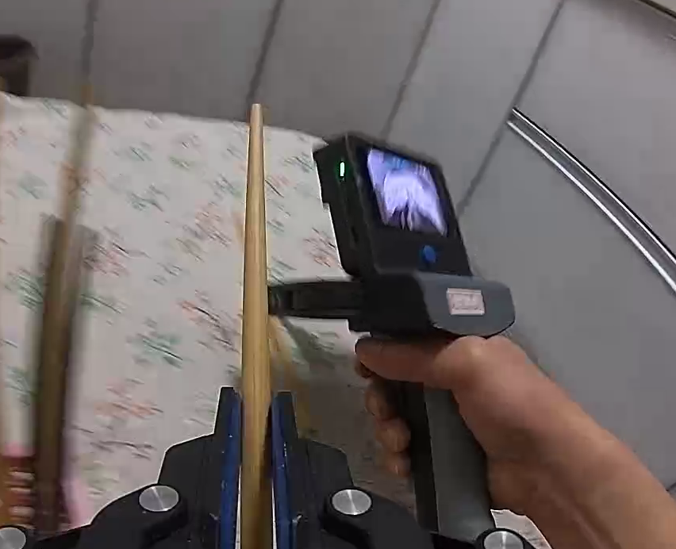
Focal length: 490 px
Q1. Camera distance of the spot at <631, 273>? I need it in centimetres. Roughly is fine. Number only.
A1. 70

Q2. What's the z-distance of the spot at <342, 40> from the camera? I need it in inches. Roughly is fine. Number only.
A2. 43

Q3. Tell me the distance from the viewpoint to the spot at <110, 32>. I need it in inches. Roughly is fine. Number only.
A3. 34

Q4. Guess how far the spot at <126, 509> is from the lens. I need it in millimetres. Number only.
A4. 69

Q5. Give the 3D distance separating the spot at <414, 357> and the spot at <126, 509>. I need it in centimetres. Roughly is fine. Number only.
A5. 17

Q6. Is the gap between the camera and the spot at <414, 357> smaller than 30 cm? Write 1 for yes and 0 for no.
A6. 1

